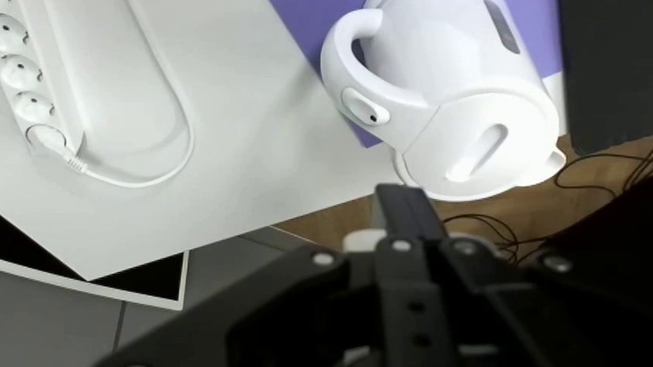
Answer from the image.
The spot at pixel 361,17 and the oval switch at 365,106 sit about 10.8 centimeters from each other.
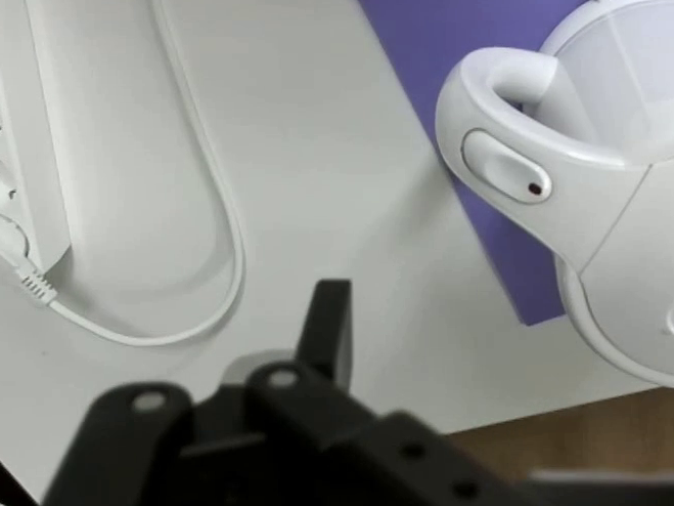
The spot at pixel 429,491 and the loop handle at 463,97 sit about 22.6 centimeters from each other.
